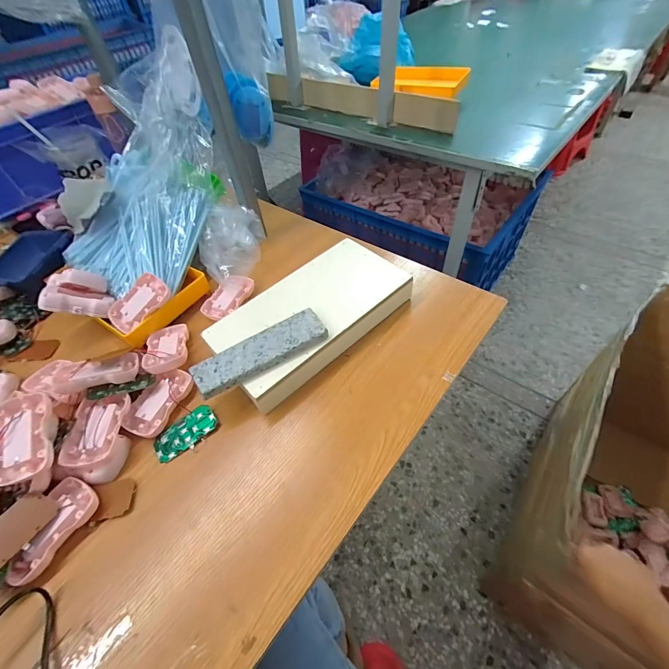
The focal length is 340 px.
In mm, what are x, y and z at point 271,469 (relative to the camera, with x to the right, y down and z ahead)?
(-69, 147, 364)

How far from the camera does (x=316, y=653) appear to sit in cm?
38.1

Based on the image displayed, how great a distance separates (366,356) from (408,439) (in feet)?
0.39

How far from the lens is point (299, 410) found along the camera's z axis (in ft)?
1.34

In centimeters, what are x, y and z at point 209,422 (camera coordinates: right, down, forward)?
(-15.0, 10.6, 40.3)

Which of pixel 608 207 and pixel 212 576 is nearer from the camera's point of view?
pixel 212 576

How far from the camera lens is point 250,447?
382mm

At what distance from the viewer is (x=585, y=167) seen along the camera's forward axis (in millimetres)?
2054

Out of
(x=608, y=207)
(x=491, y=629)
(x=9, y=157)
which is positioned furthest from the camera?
(x=608, y=207)

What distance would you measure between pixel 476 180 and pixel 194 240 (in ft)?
2.27

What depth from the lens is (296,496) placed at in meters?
0.35

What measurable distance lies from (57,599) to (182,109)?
2.162 ft

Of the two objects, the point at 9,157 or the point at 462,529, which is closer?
the point at 9,157

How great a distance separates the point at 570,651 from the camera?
0.79 metres

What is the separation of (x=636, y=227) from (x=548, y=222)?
1.327 feet

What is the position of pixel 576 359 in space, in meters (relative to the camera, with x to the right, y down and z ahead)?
(0.941, 0.096, 1.305)

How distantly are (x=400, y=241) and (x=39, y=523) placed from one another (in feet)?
3.96

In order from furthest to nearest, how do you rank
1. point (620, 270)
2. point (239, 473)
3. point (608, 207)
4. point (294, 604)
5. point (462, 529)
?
1. point (608, 207)
2. point (620, 270)
3. point (462, 529)
4. point (239, 473)
5. point (294, 604)

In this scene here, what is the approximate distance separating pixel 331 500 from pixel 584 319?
1507 millimetres

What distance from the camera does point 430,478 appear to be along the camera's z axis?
105.2 centimetres

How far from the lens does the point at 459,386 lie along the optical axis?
1.24m

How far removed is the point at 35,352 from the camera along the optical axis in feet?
1.69

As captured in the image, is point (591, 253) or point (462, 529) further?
point (591, 253)
